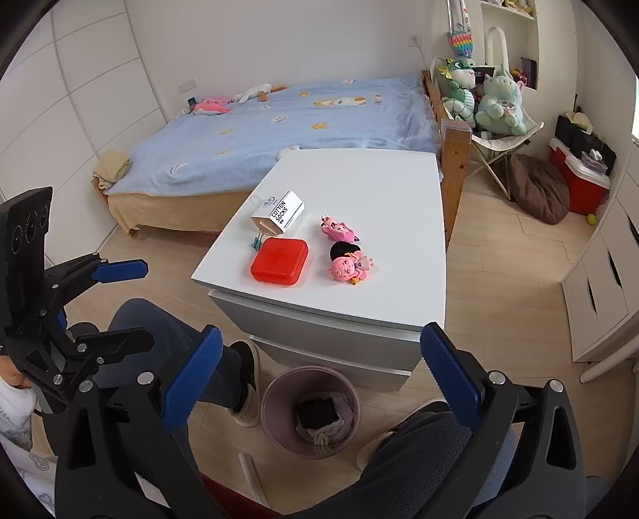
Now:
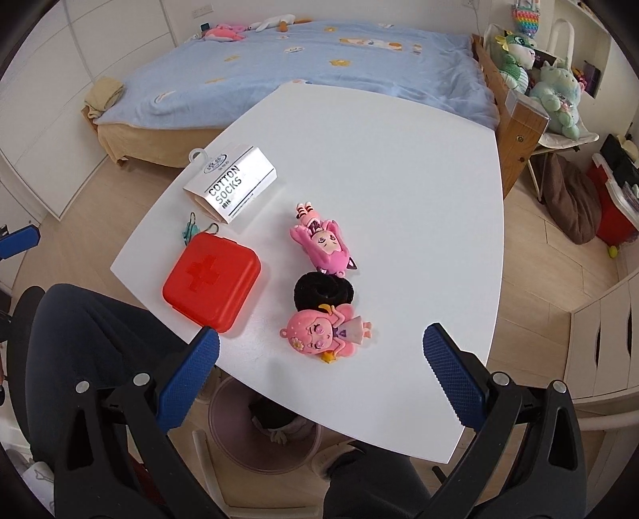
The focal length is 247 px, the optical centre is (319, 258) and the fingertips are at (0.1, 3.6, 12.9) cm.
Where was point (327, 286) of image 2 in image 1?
[346, 247]
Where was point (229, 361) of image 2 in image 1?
[298, 297]
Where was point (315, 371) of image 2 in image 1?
[348, 291]
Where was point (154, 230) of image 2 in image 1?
[227, 248]
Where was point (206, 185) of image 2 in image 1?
[268, 212]
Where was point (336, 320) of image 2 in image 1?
[354, 259]
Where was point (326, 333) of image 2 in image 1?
[351, 264]
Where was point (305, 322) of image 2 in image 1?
[339, 261]
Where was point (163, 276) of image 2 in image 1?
[246, 266]
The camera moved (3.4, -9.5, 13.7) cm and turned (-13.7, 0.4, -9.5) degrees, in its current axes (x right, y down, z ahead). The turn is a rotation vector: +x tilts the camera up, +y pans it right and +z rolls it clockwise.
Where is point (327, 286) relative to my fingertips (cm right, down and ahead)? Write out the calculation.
Same point in image 1: (346, 247)
Lens distortion: small
Without the rotation = (346, 247) rotated by (13.7, -0.4, 9.5) degrees = (352, 191)
Shift in y = 191 - 286 = -95 px
Pixels from centre = 191 - 258 = -67 px
Depth = (focal length * move down - pixels from centre * move ahead) / shift = (247 * (-9.5) - (-67) * 13.7) / (-95) = (-2346.5 - (-917.9)) / (-95) = -1428.6 / (-95) = 15.0 cm
Right of the camera = (x - centre x) * depth / focal length = (327 - 319) * 15.0 / 247 = 0.5 cm
Down from the camera = (y - centre y) * depth / focal length = (286 - 258) * 15.0 / 247 = 1.7 cm
Offset = (right, down, depth) - fingertips = (0.5, 1.7, 15.0) - (0.1, 3.6, 12.9) = (0.4, -1.9, 2.1) cm
Is that point where the fingertips would close? no
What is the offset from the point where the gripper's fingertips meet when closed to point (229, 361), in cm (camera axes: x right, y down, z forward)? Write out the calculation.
Same point in image 1: (298, 297)
Lens distortion: too large to triangulate
Depth ≈ 14.7 cm
Right of the camera ≈ -6.0 cm
Down from the camera ≈ 6.9 cm
Offset = (right, down, depth) - fingertips = (-6.0, 6.9, 14.7) - (0.1, 3.6, 12.9) = (-6.1, 3.3, 1.8) cm
Is that point where the fingertips would close? no
